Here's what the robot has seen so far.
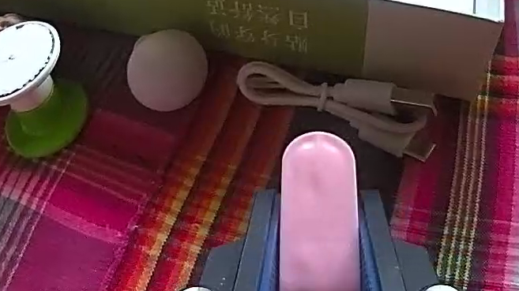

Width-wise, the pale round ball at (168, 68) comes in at 25 mm.
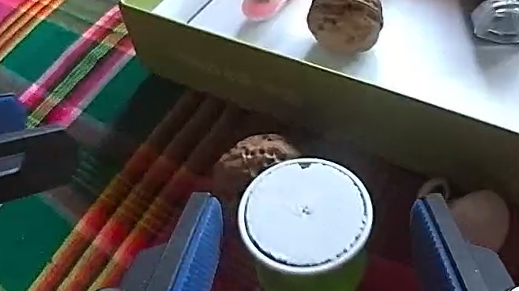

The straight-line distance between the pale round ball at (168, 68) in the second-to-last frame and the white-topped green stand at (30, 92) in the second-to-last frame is 42 mm.
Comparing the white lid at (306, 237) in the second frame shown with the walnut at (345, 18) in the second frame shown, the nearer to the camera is the white lid.
